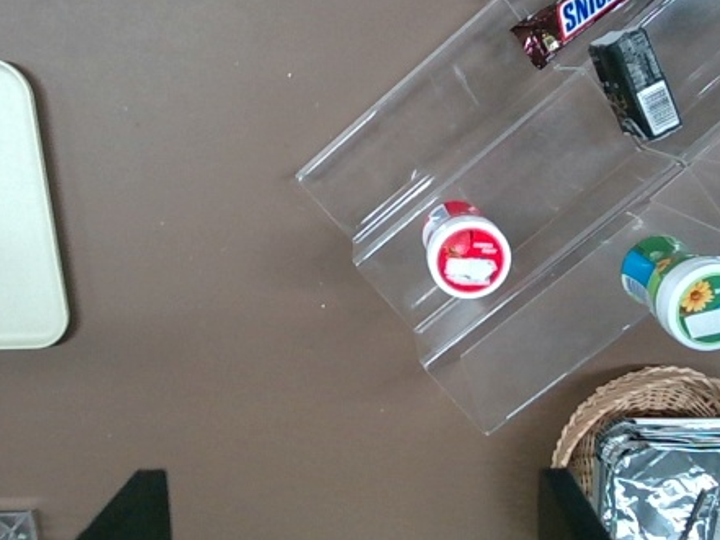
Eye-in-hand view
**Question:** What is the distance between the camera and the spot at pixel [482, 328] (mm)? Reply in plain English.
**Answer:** In this image, the depth of the spot at pixel [482, 328] is roughly 563 mm.

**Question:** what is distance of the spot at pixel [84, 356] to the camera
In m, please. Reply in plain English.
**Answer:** The range from the camera to the spot at pixel [84, 356] is 0.622 m.

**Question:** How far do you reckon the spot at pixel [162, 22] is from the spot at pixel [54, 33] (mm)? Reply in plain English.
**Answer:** The actual distance between the spot at pixel [162, 22] and the spot at pixel [54, 33] is close to 87 mm.

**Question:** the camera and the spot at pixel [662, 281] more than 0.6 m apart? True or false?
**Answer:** false

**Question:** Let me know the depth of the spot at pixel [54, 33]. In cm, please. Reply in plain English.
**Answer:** The distance between the lens and the spot at pixel [54, 33] is 53.6 cm.

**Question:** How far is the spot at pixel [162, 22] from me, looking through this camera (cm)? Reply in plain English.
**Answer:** From where the picture was taken, the spot at pixel [162, 22] is about 53.1 cm away.

